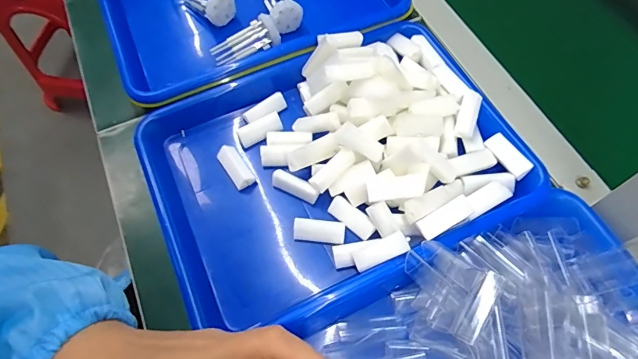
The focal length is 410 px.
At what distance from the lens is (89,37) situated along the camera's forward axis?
0.481 m

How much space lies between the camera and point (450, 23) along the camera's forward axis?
1024 mm

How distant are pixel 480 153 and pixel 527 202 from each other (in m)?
0.062

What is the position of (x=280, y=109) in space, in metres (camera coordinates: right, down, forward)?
(-0.041, -0.074, 0.437)

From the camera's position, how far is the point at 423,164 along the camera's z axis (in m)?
0.360

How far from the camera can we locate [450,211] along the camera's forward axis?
34.0cm

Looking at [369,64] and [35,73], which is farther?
[35,73]

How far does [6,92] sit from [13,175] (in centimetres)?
24.4

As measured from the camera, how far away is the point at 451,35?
3.370 ft

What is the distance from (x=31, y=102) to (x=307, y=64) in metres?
1.166

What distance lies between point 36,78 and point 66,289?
121.1cm

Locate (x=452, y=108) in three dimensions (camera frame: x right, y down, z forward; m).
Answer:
(0.131, -0.070, 0.405)

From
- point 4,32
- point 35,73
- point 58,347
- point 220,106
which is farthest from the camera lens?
point 35,73

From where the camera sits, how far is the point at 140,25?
1.721 feet

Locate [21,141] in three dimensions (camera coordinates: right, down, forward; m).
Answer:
(-0.884, -0.113, 1.219)

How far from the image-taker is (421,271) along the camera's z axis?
33.6 centimetres

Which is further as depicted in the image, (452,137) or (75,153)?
(75,153)

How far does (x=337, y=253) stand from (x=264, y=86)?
199 millimetres

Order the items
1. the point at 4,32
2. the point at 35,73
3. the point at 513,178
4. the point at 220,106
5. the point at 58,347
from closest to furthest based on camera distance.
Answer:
the point at 58,347 < the point at 513,178 < the point at 220,106 < the point at 4,32 < the point at 35,73

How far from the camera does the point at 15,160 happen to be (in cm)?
120.1

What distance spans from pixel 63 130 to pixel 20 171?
0.167 metres

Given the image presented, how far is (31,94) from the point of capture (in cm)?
121.9
